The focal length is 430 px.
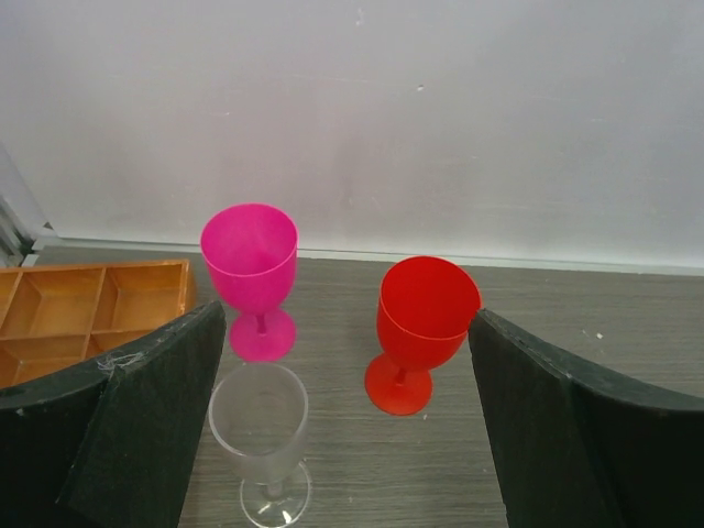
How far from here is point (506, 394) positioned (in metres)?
0.115

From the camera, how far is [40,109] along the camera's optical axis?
42.9 centimetres

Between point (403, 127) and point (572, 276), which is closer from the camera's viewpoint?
point (403, 127)

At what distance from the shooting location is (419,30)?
38.3 cm

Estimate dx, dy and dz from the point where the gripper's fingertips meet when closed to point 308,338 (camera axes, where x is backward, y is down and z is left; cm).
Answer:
(-35.1, 6.7, 4.9)

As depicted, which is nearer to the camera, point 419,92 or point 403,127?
point 419,92

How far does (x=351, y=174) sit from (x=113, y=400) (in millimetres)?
447

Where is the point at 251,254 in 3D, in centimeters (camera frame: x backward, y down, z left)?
(-43.2, -1.1, 10.1)

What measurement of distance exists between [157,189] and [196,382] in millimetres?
450

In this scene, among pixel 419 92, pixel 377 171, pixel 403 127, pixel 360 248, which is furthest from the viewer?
pixel 360 248

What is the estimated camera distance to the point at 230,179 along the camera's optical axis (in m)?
0.505

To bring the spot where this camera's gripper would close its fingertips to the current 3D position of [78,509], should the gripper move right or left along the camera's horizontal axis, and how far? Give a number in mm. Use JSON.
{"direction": "left", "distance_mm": 45}

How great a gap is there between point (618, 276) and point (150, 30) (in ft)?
2.121

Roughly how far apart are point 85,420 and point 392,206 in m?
0.493

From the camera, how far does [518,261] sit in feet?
2.009

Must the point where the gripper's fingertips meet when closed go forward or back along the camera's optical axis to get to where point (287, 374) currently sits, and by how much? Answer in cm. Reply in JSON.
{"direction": "forward", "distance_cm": 10.1}

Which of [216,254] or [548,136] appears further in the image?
[548,136]

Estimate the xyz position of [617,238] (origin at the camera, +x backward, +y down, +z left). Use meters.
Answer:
(-0.599, -0.039, -0.372)

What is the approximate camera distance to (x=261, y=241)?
0.424 meters

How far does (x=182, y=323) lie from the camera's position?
12.0cm

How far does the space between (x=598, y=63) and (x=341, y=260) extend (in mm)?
356

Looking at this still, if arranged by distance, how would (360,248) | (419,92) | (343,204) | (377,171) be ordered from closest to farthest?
(419,92)
(377,171)
(343,204)
(360,248)

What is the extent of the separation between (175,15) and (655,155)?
0.526 m

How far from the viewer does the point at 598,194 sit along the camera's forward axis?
537mm

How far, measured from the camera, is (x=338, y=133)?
462 mm

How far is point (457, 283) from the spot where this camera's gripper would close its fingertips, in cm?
23.9

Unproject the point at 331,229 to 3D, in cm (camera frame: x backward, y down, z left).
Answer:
(-57.2, -4.8, 2.7)
